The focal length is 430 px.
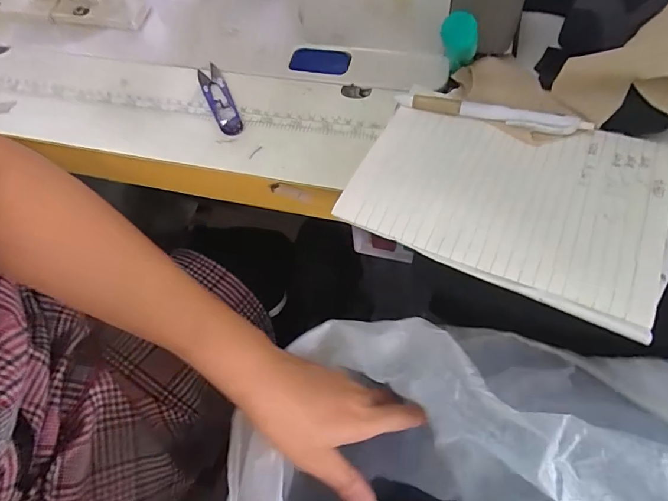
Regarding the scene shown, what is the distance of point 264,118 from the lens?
34.8cm

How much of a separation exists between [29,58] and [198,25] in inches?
6.58

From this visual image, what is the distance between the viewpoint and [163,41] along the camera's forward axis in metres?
0.41

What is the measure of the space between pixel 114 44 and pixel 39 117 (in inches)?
4.08

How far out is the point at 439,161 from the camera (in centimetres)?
30.8

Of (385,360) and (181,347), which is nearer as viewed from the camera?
(181,347)

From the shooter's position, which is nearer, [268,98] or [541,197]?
[541,197]

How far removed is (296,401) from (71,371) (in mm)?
217

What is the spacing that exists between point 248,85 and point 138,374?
10.91 inches

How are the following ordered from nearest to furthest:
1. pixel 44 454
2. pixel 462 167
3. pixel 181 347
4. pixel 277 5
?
pixel 181 347, pixel 462 167, pixel 44 454, pixel 277 5

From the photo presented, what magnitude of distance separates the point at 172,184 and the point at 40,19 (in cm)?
26.8

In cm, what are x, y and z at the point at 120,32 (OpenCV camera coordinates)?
(-20.4, -20.9, 42.3)

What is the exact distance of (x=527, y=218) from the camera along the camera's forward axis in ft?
0.93

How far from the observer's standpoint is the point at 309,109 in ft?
1.15

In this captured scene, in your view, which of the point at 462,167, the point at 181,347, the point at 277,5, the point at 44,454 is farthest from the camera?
the point at 277,5

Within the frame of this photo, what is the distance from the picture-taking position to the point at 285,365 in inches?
11.24

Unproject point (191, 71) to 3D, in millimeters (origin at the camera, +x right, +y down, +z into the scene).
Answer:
(-126, -159, 390)

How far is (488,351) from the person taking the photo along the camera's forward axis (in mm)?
359

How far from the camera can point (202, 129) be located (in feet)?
1.14

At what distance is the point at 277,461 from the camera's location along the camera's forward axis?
311mm

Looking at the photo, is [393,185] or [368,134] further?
[368,134]

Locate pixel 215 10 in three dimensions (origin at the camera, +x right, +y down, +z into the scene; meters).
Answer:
(-0.113, -0.231, 0.423)

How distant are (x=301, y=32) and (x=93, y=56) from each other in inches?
7.86
